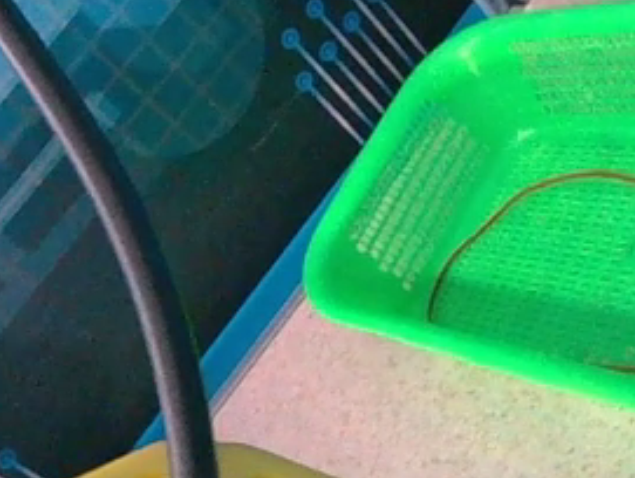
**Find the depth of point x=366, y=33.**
871 mm

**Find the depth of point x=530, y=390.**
616 mm

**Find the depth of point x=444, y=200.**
730 mm

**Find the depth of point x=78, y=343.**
793 mm

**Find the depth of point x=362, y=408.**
692 mm

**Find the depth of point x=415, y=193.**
715 mm

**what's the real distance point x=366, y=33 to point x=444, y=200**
222 mm

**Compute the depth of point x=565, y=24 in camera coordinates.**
648 mm

